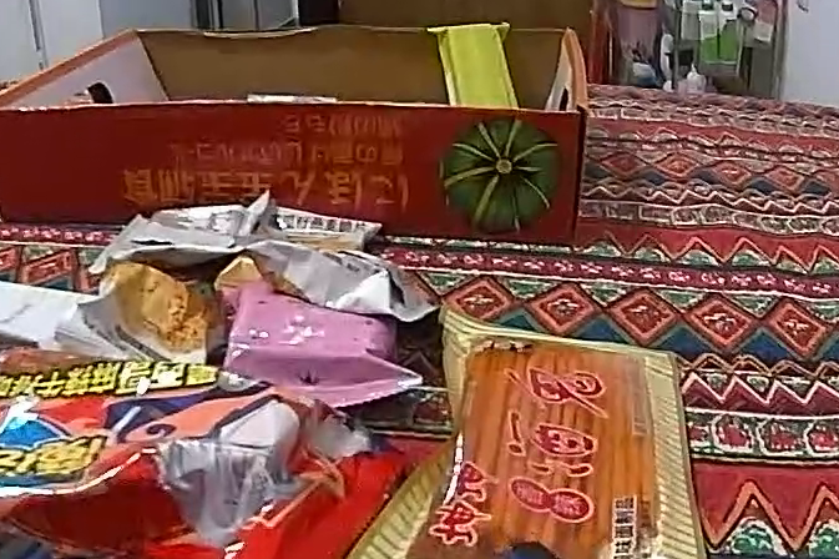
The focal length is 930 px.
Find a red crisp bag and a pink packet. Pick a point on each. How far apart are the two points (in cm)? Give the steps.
Red crisp bag: pixel (142, 469), depth: about 25.2 cm
Pink packet: pixel (304, 341), depth: about 33.6 cm
Difference across the image: about 5.8 cm
Depth difference = 33.6 - 25.2 = 8.4 cm
Straight-line distance = sqrt(difference across the image^2 + depth difference^2) = sqrt(5.8^2 + 8.4^2) = 10.2 cm
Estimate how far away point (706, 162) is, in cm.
54.5
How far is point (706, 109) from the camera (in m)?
0.67
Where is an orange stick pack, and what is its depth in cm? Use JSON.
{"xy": [566, 463], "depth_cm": 27.3}
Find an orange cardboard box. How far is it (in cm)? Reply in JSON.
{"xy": [279, 176], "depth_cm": 46.9}
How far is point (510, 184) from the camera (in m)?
0.44
